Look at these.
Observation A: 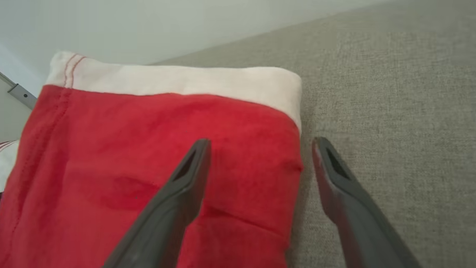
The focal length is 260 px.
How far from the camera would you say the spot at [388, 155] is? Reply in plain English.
The spot at [388, 155] is at a depth of 12.6 centimeters.
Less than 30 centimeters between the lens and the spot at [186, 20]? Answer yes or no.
No
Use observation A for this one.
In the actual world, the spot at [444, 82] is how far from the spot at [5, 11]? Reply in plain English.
The spot at [444, 82] and the spot at [5, 11] are 93.1 centimeters apart.
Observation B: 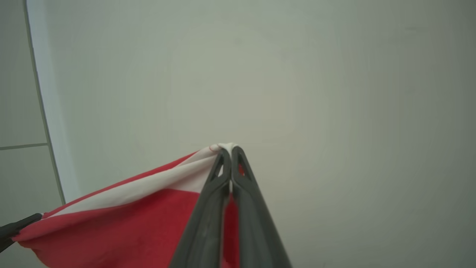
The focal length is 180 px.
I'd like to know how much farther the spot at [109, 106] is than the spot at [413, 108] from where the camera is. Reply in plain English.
From the camera, the spot at [109, 106] is more distant than the spot at [413, 108] by 14.9 centimeters.
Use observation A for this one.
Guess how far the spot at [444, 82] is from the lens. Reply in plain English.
The spot at [444, 82] has a depth from the camera of 13.8 centimeters.
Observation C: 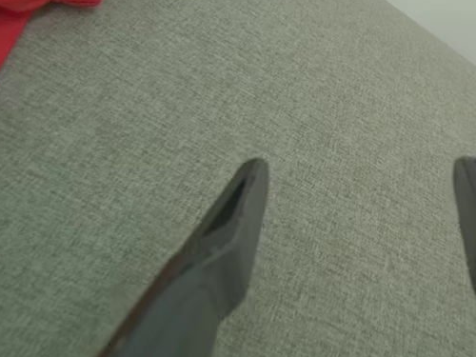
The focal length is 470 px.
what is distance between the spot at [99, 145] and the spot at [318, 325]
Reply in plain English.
Going straight from the spot at [99, 145] to the spot at [318, 325] covers 9.7 centimeters.
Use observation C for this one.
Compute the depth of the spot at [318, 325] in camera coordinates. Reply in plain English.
The depth of the spot at [318, 325] is 16.6 centimeters.
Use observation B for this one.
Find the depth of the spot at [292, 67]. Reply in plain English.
The distance from the camera to the spot at [292, 67] is 43.1 centimeters.
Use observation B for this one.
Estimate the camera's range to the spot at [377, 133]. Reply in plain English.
The estimated depth of the spot at [377, 133] from the camera is 41.4 centimeters.
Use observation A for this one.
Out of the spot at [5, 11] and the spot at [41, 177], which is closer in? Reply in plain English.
Depth-wise, of the spot at [5, 11] and the spot at [41, 177], the nearer is the spot at [41, 177].
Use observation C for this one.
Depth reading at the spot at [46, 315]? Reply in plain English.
The spot at [46, 315] appears at a camera distance of 14.2 centimeters.
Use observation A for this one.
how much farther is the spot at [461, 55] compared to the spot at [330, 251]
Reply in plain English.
The offset in depth of the spot at [461, 55] relative to the spot at [330, 251] is 3.7 centimeters.
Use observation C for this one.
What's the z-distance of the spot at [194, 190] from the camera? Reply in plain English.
From where the picture was taken, the spot at [194, 190] is about 17.6 centimeters away.
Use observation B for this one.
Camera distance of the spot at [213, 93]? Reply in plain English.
The depth at the spot at [213, 93] is 48.0 centimeters.
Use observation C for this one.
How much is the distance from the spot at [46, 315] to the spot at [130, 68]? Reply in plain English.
A string stretched from the spot at [46, 315] to the spot at [130, 68] would measure 9.6 centimeters.
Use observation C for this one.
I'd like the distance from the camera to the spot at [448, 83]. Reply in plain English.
In camera coordinates, the spot at [448, 83] has a depth of 31.0 centimeters.
